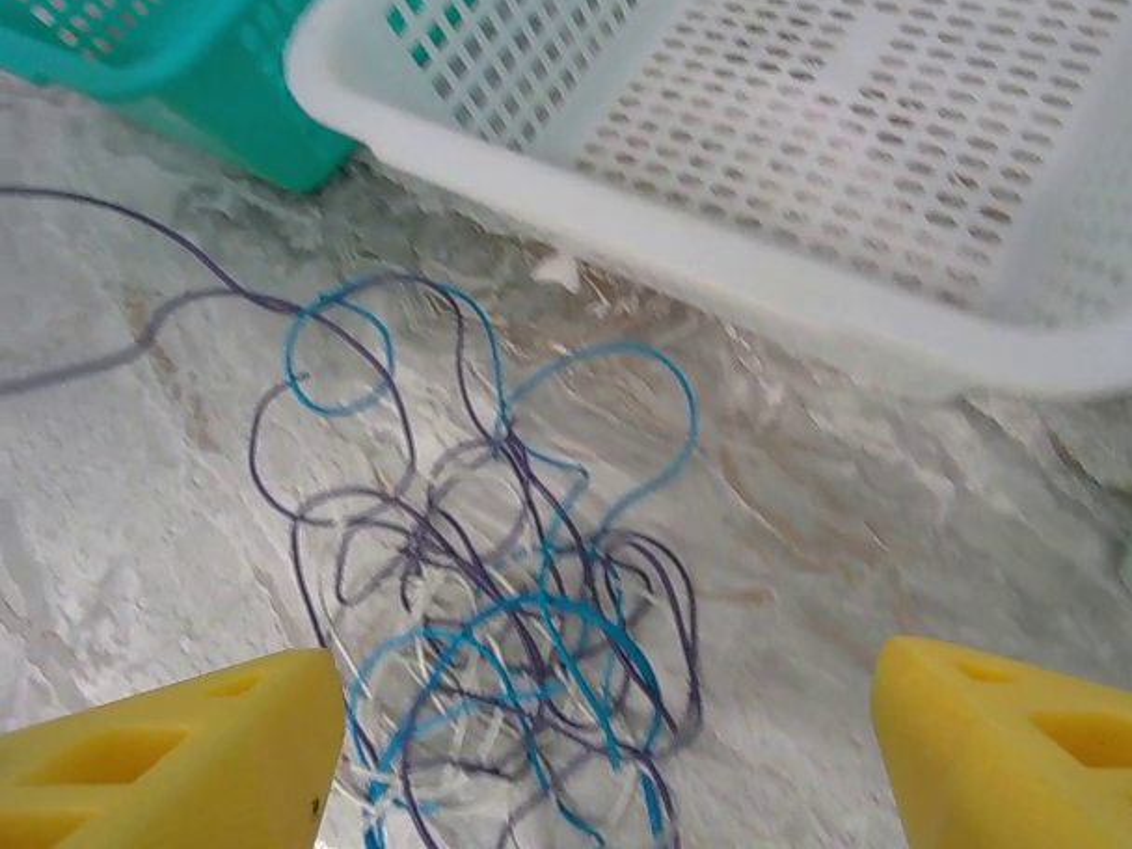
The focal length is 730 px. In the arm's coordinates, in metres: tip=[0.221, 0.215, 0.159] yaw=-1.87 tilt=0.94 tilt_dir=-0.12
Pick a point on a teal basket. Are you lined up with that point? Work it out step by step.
Teal basket: pixel (188, 56)
Where the gripper would land, going straight down: (722, 732)
Offset right in the image ~ -0.147 m
Offset up in the image ~ 0.208 m
Image right, in the arm's axes = (cos(yaw), sin(yaw)) = (cos(-1.87), sin(-1.87)) = (-0.295, -0.956)
Image up, in the arm's axes = (-sin(yaw), cos(yaw)) = (0.956, -0.295)
Move = offset right * image right + offset up * image up = -0.147 * (-0.295, -0.956) + 0.208 * (0.956, -0.295) = (0.242, 0.079) m
New position = tip + move = (0.221, 0.215) + (0.242, 0.079) = (0.463, 0.294) m
Length of the move = sqrt(0.242**2 + 0.079**2) = 0.255 m
Lined up (within 0.02 m)? 0.255 >= 0.02, so no
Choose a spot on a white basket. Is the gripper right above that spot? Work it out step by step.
White basket: pixel (913, 164)
Where the gripper would land, going straight down: (722, 732)
Offset right in the image ~ 0.093 m
Offset up in the image ~ 0.194 m
Image right, in the arm's axes = (cos(yaw), sin(yaw)) = (cos(-1.87), sin(-1.87)) = (-0.295, -0.956)
Image up, in the arm's axes = (-sin(yaw), cos(yaw)) = (0.956, -0.295)
Move = offset right * image right + offset up * image up = 0.093 * (-0.295, -0.956) + 0.194 * (0.956, -0.295) = (0.158, -0.146) m
New position = tip + move = (0.221, 0.215) + (0.158, -0.146) = (0.379, 0.069) m
Length of the move = sqrt(0.158**2 + (-0.146)**2) = 0.215 m
Lined up (within 0.02 m)? 0.215 >= 0.02, so no
